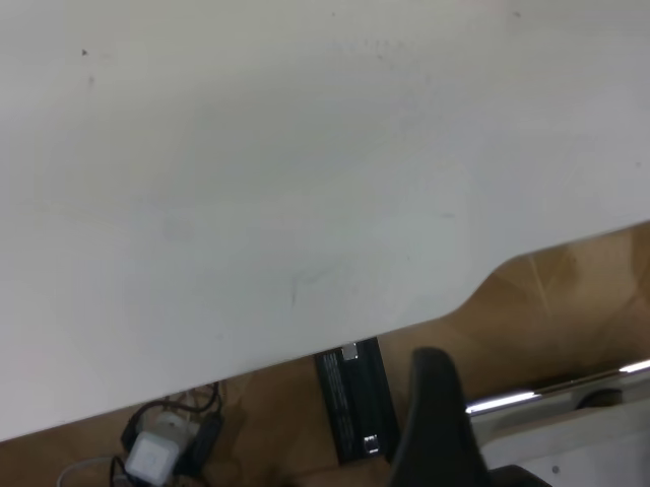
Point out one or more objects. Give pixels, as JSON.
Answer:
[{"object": "white adapter", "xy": [152, 457]}, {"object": "black box", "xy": [353, 401]}]

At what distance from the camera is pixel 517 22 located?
41.2cm

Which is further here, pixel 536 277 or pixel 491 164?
pixel 536 277

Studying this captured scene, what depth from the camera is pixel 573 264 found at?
1272mm

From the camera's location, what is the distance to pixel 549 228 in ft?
1.297

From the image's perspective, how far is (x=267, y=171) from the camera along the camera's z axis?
40.1cm

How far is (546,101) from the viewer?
0.406 m

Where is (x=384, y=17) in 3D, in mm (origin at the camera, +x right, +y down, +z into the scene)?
(35, -154, 413)

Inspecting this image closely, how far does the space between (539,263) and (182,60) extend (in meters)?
1.023

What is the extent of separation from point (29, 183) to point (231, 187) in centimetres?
12.8

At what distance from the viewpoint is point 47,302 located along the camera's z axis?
0.392 metres

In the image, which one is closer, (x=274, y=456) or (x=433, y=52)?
(x=433, y=52)

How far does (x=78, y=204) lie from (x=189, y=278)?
0.281 ft

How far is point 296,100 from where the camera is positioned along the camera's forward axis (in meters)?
0.407

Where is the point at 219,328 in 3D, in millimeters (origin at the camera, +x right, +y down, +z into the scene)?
(-70, 48, 388)

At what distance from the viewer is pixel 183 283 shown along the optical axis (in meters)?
0.392

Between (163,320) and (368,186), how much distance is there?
0.155 m
